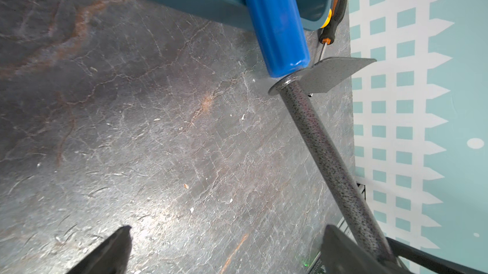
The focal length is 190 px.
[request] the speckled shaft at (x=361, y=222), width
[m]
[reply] 0.021 meters
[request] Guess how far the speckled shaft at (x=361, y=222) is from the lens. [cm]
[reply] 16.7 centimeters
